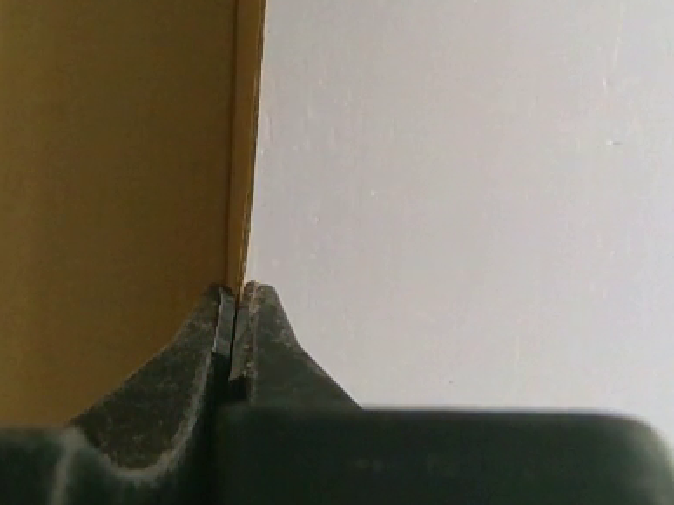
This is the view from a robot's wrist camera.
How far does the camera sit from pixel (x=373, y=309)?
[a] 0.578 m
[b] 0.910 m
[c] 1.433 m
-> [a]
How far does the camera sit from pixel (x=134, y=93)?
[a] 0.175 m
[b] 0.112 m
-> [a]
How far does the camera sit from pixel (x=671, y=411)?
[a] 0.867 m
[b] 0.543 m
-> [b]
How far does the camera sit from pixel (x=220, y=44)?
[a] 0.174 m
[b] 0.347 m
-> [a]
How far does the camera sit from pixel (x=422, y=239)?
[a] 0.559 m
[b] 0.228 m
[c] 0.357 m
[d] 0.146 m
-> [a]
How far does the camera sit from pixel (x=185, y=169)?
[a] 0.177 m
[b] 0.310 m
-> [a]
